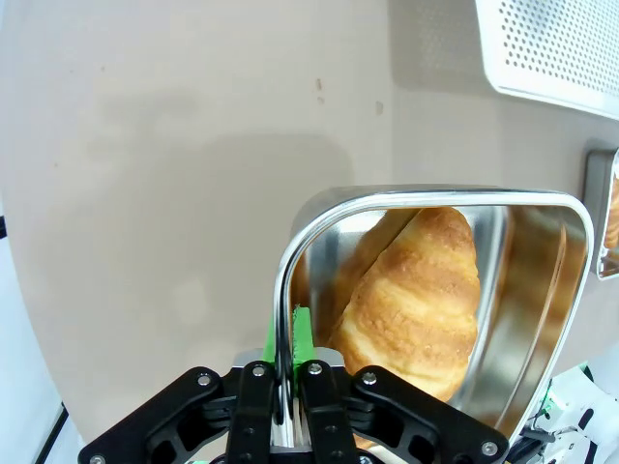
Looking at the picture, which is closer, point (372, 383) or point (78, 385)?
point (372, 383)

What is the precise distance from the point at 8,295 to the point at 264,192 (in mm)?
861

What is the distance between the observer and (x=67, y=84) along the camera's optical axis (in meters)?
0.24

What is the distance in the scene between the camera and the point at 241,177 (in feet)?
0.96

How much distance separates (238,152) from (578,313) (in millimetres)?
557

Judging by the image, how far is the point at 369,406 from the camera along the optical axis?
9.8cm

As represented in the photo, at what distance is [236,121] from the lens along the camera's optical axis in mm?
278

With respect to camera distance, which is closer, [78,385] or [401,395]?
[401,395]

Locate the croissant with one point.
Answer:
(416,295)

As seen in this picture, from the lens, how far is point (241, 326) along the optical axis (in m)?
0.33

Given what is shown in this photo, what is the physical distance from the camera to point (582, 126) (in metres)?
0.35

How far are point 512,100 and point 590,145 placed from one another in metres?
0.17

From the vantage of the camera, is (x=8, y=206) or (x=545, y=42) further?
(x=545, y=42)

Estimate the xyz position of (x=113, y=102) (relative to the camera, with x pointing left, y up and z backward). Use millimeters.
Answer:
(167, 114, -251)

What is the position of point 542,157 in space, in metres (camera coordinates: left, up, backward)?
(-0.277, 0.095, -0.346)

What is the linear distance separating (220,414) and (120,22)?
30.6cm

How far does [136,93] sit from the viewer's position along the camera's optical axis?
0.832 ft

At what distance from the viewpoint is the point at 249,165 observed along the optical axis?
29.0 centimetres
